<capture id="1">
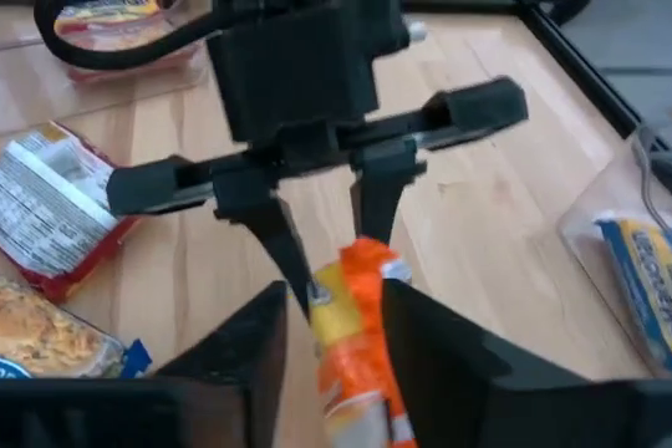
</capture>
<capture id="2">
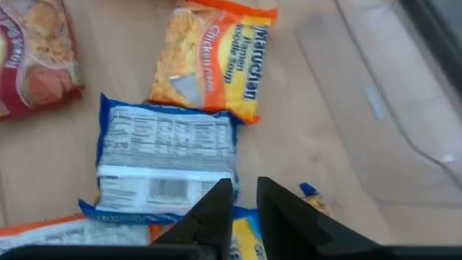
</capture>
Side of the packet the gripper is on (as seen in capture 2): right
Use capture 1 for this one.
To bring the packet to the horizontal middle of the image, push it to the right.
